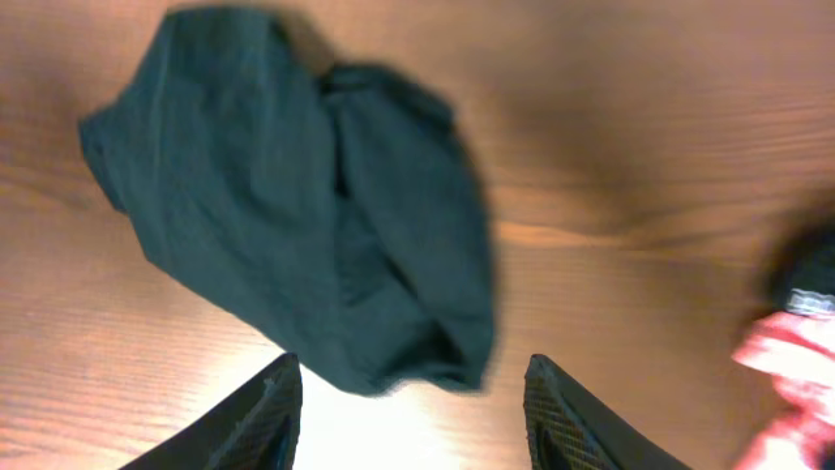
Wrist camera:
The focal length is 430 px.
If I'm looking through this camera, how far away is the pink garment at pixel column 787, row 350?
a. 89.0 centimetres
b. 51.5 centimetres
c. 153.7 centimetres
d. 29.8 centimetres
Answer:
d
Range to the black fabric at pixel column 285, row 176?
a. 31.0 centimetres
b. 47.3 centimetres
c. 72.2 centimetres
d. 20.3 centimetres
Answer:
a
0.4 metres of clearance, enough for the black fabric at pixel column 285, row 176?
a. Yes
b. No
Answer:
a
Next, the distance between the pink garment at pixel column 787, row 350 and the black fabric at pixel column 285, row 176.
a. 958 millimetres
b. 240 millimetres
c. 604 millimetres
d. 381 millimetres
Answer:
d
